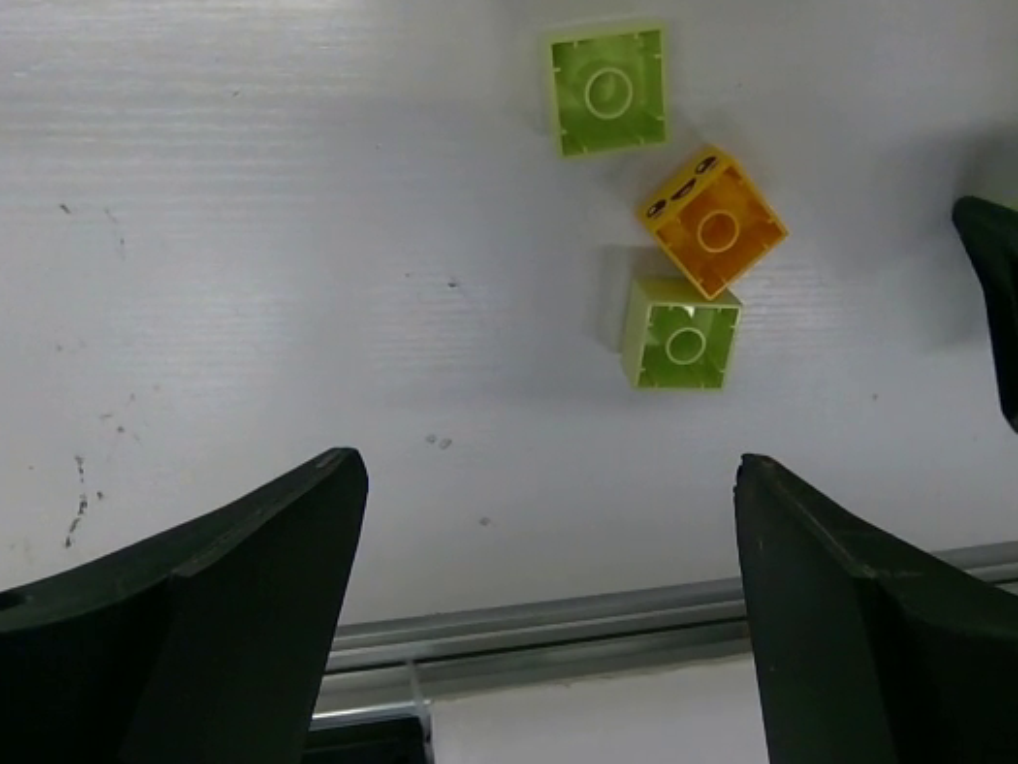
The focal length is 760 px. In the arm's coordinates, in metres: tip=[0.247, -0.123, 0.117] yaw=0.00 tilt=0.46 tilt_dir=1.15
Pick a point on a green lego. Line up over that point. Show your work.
Green lego: pixel (677, 332)
Going straight down, the gripper lands at: (485, 286)
Error right in the picture ≈ 0.058 m
Error up in the picture ≈ -0.012 m
Picture right, in the arm's axes = (cos(yaw), sin(yaw)) = (cos(0.00), sin(0.00)) = (1.000, 0.000)
Picture up, in the arm's axes = (-sin(yaw), cos(yaw)) = (0.000, 1.000)
Move = error right × picture right + error up × picture up = 0.058 × (1.000, 0.000) + (-0.012) × (0.000, 1.000) = (0.058, -0.012) m
Target = tip + move = (0.247, -0.123) + (0.058, -0.012) = (0.305, -0.135) m
Distance to move = √(0.058² + (-0.012)²) = 0.059 m
Already lined up (within 0.02 m)? 0.059 ≥ 0.02, so no
